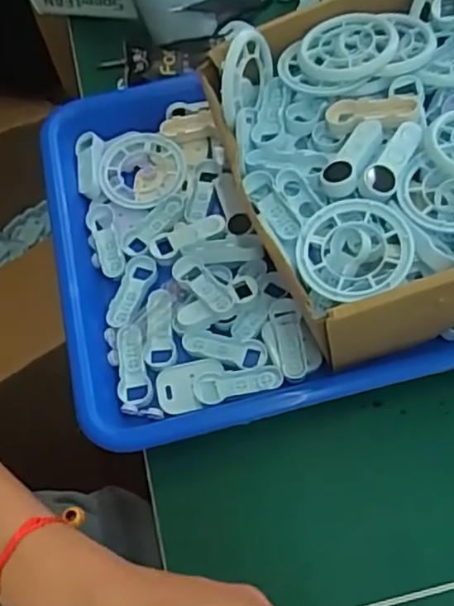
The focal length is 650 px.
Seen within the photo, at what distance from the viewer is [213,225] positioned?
1.364 ft

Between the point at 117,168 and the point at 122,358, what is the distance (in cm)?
14.1

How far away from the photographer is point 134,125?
18.31 inches

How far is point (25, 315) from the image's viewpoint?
2.115 feet

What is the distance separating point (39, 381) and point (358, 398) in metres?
0.329

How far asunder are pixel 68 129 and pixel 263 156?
157 millimetres

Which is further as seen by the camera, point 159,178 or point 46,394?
point 46,394

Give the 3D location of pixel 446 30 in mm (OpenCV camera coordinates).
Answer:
(127, -156, 384)

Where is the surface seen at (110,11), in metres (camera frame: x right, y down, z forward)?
(-0.088, -0.221, 0.522)

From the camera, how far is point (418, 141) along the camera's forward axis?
0.346 metres

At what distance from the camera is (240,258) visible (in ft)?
1.302

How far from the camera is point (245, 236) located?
0.403m

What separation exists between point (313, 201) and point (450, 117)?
84 mm

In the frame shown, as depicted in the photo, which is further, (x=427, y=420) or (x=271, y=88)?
(x=271, y=88)

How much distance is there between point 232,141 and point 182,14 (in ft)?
0.493

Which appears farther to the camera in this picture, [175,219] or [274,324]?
[175,219]

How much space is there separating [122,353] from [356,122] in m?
0.188

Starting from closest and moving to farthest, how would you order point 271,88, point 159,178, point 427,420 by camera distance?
point 427,420, point 271,88, point 159,178

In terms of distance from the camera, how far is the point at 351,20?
0.390 m

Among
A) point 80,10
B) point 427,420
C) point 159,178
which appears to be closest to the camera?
point 427,420

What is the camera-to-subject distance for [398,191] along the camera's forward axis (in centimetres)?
33.6

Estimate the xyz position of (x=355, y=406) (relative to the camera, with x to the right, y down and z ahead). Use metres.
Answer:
(0.073, 0.059, 0.357)

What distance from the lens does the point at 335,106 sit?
0.373 m
